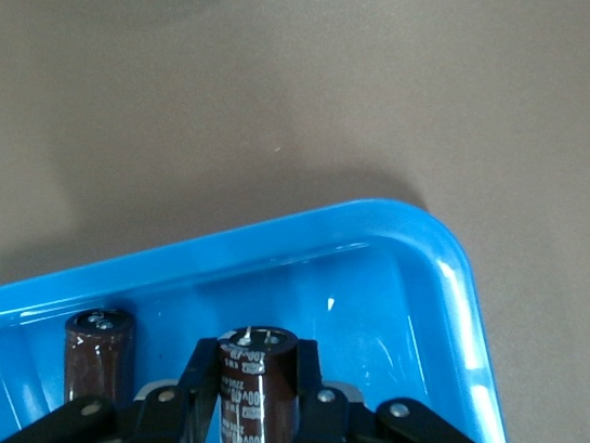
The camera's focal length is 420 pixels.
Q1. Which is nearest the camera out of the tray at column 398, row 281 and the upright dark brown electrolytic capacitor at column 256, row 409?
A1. The upright dark brown electrolytic capacitor

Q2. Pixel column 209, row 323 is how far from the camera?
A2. 19.9 centimetres

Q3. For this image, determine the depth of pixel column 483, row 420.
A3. 15.6 centimetres

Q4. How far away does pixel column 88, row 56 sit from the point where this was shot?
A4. 18.8 centimetres

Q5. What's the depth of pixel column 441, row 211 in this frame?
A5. 18.0 centimetres

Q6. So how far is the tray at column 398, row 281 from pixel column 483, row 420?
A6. 6.0 centimetres

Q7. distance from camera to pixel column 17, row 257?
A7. 21.0 centimetres

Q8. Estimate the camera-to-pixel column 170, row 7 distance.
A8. 18.0 centimetres

